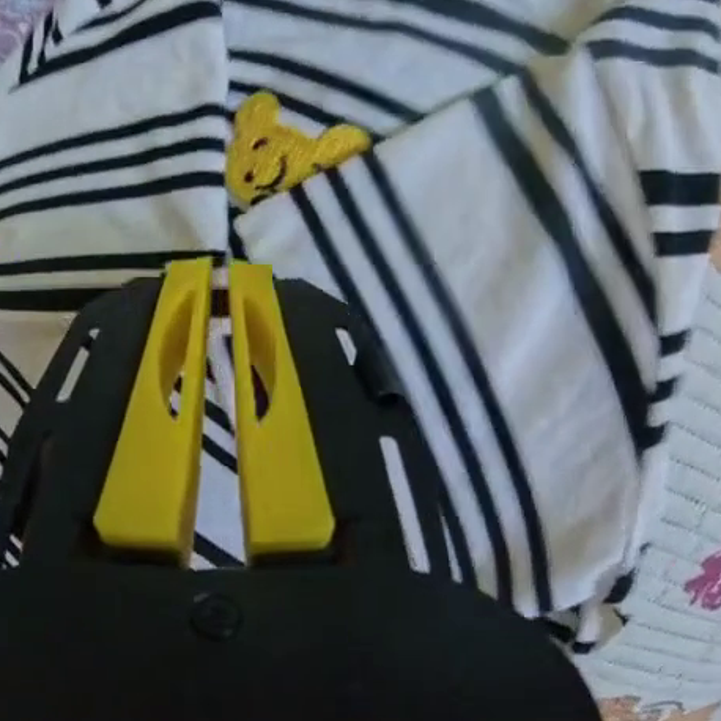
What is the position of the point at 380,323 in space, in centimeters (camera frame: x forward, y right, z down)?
(18.3, 0.8, -1.5)

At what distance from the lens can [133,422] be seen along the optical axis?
0.069 meters

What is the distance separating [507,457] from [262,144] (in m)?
0.170

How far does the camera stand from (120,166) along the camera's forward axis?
0.585 feet

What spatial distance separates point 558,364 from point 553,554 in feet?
0.279

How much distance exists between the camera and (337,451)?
7.6cm

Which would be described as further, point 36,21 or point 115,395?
point 36,21

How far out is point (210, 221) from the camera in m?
0.177

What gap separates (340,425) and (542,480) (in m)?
0.141

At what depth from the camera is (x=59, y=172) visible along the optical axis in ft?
0.603

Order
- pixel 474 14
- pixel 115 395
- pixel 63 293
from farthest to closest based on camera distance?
pixel 63 293 > pixel 474 14 > pixel 115 395

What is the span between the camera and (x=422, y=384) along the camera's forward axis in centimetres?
18.5

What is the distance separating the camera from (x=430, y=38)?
15.9cm

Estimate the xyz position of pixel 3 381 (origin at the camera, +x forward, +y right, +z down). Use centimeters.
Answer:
(21.2, -21.4, 2.3)

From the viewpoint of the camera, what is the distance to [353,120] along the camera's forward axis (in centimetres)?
17.0

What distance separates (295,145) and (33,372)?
0.191m

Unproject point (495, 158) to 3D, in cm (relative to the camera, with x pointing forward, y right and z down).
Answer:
(16.7, 5.8, -7.7)

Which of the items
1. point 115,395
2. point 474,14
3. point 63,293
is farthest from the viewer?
point 63,293

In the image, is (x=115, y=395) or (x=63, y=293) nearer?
(x=115, y=395)

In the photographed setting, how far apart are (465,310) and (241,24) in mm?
168

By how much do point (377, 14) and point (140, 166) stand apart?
13.3 cm

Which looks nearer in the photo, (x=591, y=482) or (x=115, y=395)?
(x=115, y=395)

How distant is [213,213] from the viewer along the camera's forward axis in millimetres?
177
